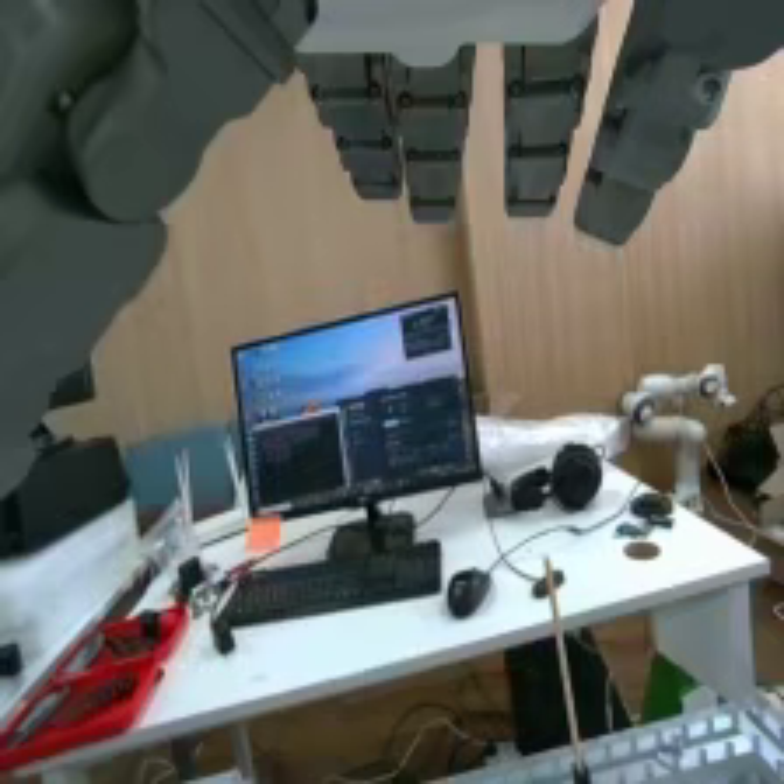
(1) Length of the monitor seen at <369, 411> (longest side)?
Options: 1523 millimetres | 520 millimetres | 890 millimetres | 2606 millimetres
Solution: 520 millimetres
(2) Is the keyboard nearer the camera than the monitor seen at <369, 411>, or is it the reverse?
Options: the keyboard | the monitor
Solution: the keyboard
